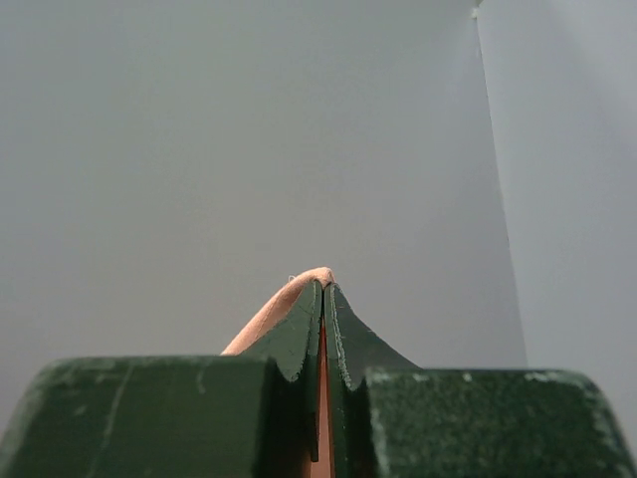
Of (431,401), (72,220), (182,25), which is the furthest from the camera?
(72,220)

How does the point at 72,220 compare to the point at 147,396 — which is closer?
the point at 147,396

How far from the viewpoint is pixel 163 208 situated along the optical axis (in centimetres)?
68.5

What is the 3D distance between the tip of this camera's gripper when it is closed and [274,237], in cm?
56.3

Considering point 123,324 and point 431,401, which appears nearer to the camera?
point 431,401

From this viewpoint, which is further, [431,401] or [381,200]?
[381,200]

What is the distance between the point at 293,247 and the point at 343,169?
16.5cm

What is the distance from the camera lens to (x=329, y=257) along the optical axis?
0.716 m

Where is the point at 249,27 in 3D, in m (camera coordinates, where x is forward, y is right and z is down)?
(0.621, -0.123, -0.348)

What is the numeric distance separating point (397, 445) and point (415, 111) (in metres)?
0.704

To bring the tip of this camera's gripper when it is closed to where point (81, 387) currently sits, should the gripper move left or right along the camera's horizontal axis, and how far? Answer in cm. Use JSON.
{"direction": "left", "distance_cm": 1.9}

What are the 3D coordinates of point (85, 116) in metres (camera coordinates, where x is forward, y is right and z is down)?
(0.645, -0.402, -0.215)

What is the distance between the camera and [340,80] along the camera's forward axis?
653 mm

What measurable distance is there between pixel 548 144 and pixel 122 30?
2.305 ft

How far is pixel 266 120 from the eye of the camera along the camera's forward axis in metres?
0.658

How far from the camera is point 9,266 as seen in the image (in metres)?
0.698

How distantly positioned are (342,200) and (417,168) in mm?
144

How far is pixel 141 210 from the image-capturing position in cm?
68.5

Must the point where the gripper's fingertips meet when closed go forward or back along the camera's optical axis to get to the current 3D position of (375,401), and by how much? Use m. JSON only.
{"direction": "back", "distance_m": 0.116}

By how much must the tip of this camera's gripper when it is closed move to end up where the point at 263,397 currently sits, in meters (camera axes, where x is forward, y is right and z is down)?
(-0.113, -0.005, -0.004)

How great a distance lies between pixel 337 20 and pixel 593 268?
1.791ft

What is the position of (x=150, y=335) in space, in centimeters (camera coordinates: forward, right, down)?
(73.2, -33.0, 16.9)

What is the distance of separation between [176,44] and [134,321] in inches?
19.26

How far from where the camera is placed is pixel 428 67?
0.659 m

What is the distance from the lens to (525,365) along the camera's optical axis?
1.33 inches

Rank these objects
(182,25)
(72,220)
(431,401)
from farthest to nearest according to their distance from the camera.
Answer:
(72,220), (182,25), (431,401)

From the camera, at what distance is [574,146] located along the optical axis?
57.2 centimetres
